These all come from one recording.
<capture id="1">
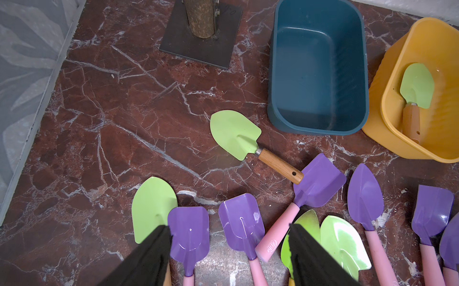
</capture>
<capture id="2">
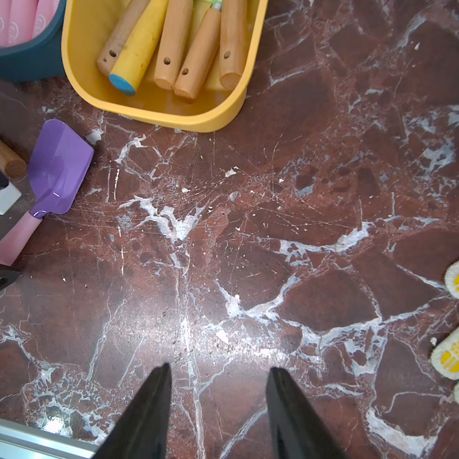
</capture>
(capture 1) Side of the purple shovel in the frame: right.
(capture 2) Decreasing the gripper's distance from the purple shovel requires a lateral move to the left.
